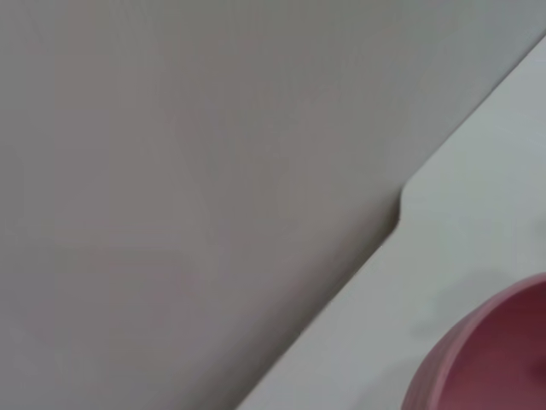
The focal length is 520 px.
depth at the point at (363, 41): 13.8 inches
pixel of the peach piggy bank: not in this picture
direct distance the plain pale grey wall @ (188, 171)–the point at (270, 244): 4.0 inches
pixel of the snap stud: no snap stud in this image
